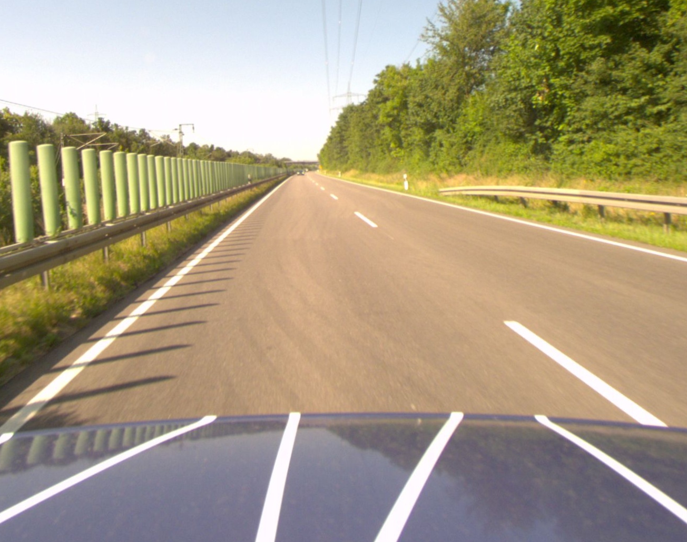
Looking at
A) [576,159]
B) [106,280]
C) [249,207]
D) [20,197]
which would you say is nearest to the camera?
[20,197]

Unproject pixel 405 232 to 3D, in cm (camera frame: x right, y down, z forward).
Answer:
(148, -101, 1216)

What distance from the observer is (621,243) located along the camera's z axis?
32.7ft

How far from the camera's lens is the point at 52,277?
5.49m

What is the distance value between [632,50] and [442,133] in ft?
60.2

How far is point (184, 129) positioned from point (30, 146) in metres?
31.4

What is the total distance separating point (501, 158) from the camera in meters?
24.7

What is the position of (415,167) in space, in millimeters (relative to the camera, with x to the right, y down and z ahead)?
(5968, -8857, 40616)

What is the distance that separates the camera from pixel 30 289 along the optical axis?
16.5 feet

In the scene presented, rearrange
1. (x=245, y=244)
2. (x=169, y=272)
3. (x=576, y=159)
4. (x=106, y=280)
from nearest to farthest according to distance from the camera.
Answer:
1. (x=106, y=280)
2. (x=169, y=272)
3. (x=245, y=244)
4. (x=576, y=159)

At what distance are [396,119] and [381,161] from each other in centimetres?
1415

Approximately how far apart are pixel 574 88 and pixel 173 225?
14.3 m

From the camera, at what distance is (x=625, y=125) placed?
15636 millimetres

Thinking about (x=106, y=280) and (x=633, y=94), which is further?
(x=633, y=94)

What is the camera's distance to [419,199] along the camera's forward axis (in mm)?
22874

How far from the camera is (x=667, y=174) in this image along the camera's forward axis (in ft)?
45.4

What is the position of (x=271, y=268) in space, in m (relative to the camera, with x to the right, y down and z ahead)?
(-1.26, -0.07, 8.24)

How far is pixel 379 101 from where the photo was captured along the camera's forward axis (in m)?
48.8

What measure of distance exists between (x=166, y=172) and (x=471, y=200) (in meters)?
12.0

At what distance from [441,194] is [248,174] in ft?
42.8

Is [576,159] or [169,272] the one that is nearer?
[169,272]

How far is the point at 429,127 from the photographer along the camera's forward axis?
3369 cm

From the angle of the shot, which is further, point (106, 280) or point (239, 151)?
point (239, 151)
